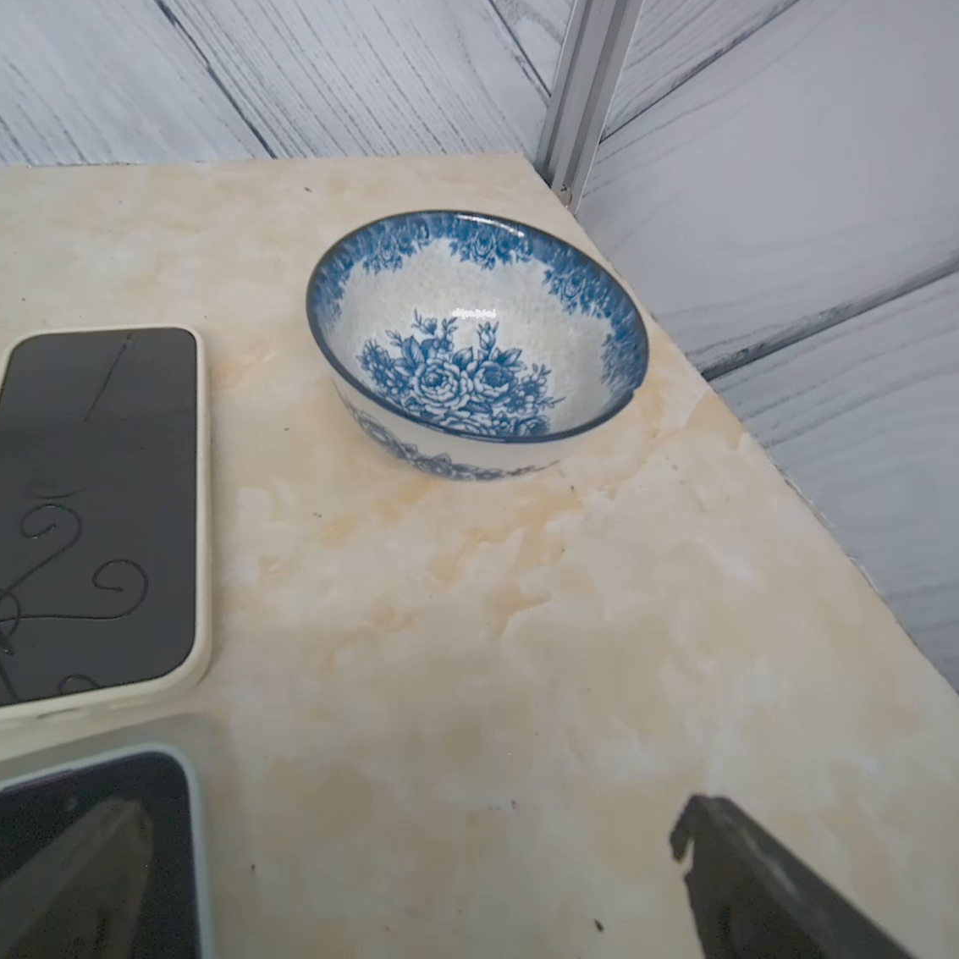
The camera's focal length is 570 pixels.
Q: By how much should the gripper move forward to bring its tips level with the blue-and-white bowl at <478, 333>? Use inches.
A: About 6.8 in, forward only.
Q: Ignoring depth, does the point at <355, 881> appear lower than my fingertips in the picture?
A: Yes.
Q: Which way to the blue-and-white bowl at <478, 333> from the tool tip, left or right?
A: Right for the blue-and-white bowl at <478, 333>.
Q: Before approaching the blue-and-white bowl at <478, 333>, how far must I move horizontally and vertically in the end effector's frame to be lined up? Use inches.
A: Move the gripper 0.9 in right and 1.3 in up.
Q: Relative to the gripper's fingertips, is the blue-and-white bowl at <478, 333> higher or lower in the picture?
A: In the picture, the blue-and-white bowl at <478, 333> appears higher than the gripper's fingertips.
